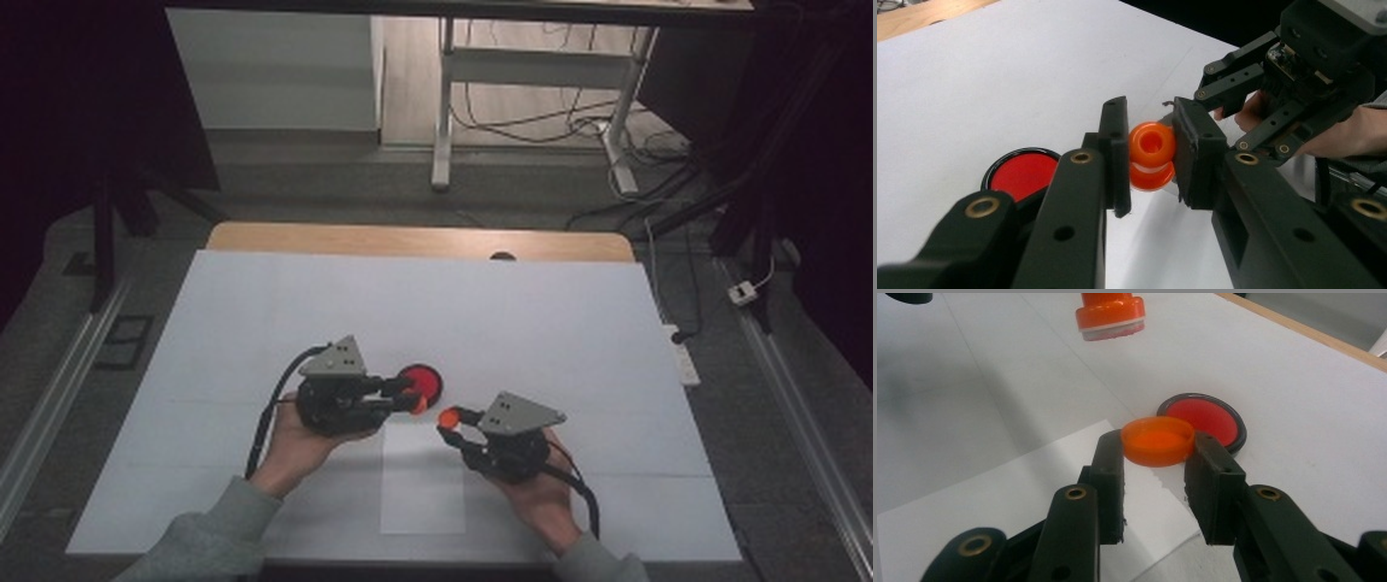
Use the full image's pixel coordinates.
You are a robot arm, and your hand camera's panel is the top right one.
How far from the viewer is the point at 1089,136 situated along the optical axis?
0.308 feet

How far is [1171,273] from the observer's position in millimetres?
187

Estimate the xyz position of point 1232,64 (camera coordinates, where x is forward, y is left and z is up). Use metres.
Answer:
(0.178, -0.070, 0.054)

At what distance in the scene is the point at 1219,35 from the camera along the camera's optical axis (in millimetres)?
544

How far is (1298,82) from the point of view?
0.513 ft

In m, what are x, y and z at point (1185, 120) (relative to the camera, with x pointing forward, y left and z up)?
(0.093, -0.020, 0.009)

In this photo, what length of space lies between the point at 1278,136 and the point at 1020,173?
0.608ft

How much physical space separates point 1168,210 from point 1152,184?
0.403 feet

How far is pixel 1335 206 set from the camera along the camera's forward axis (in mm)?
61

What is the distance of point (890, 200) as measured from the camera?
7.28 inches

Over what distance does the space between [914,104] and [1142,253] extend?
0.825ft

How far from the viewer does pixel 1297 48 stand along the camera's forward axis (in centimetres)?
15.7

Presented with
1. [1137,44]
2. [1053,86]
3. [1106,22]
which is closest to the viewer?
[1053,86]

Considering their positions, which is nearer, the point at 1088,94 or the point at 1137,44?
the point at 1088,94

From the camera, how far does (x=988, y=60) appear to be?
312 mm

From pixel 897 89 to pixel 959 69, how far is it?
6.0 centimetres

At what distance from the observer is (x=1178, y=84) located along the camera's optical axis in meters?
0.349

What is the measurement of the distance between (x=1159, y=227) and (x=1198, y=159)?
141mm

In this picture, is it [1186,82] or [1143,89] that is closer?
[1143,89]

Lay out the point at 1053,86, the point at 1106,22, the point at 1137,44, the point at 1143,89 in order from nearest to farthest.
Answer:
1. the point at 1053,86
2. the point at 1143,89
3. the point at 1137,44
4. the point at 1106,22

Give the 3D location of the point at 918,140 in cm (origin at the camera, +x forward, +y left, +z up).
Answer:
(22.2, 18.2, 0.3)

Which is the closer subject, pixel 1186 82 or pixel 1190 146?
pixel 1190 146

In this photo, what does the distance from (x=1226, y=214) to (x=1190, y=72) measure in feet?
1.064
